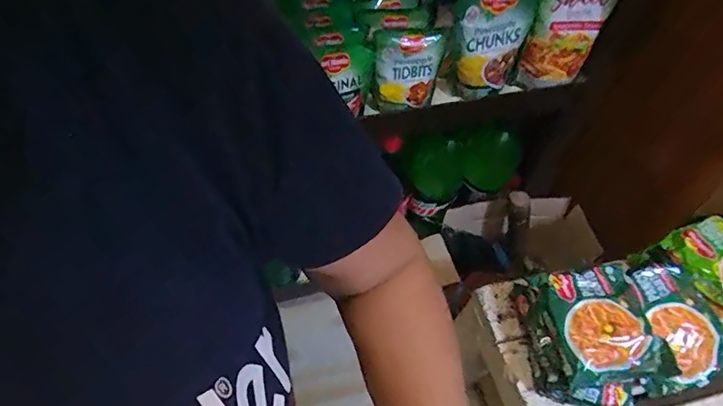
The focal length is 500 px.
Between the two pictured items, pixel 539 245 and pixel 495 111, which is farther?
pixel 539 245

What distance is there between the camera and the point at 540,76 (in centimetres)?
69.3

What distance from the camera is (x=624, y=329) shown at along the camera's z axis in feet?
1.782

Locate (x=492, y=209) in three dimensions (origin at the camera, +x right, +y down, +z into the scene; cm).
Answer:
(23.4, 1.2, 89.9)

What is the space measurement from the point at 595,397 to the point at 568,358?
2.98 inches

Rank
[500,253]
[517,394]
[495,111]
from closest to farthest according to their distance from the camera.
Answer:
[517,394] < [495,111] < [500,253]

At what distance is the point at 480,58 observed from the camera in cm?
65.5

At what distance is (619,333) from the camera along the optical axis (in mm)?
542

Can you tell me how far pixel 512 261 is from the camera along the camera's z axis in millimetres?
891

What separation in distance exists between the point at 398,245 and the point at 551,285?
32.4 cm

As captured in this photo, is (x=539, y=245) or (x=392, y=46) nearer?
(x=392, y=46)

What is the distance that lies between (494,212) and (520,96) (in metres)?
0.243

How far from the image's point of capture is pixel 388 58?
62.4cm

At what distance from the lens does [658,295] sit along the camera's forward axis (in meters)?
0.609

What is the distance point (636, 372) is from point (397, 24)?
478 mm

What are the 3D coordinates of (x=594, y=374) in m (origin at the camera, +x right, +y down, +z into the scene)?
(0.255, 0.188, 0.549)

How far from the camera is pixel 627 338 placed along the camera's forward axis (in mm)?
538

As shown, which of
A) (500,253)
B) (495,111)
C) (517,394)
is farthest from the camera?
(500,253)

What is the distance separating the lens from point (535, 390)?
59.7 centimetres

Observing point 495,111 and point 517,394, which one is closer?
point 517,394

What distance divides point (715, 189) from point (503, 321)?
0.455m

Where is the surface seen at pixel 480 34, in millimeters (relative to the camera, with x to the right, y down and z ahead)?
(150, -214, 636)

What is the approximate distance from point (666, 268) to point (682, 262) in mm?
28
